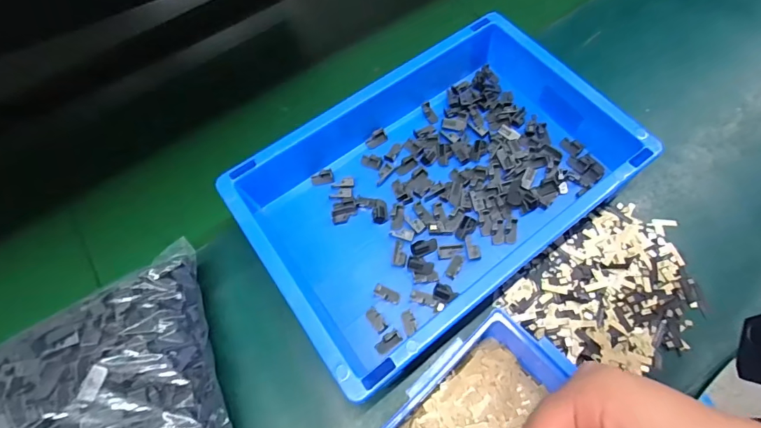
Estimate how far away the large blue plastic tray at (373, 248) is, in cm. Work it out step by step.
Edges: (302, 329), (632, 116)
Physical span ≈ 35.0 cm
Apparent span = √((632 - 302)² + (329 - 116)²) = 393 px
Focal length ≈ 420 px
Distance = focal length × physical span / apparent span = 420 × 35.0 / 393 = 37.4 cm
